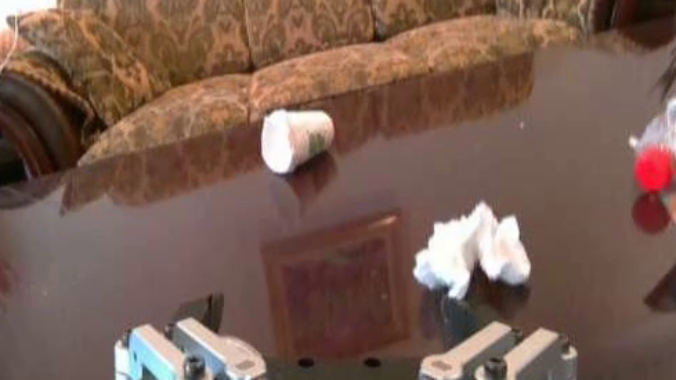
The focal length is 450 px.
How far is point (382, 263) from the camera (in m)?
0.418
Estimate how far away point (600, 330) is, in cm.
30.5
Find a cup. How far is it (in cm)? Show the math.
Pixel: (296, 137)
Edge pixels: (261, 141), (332, 141)
Span in pixels = 332 − 261 = 71 px
Actual span ≈ 10.9 cm
Distance = focal length × actual span ÷ span in pixels = 450 × 10.9 ÷ 71 = 69.1 cm
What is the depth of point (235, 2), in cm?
180.9
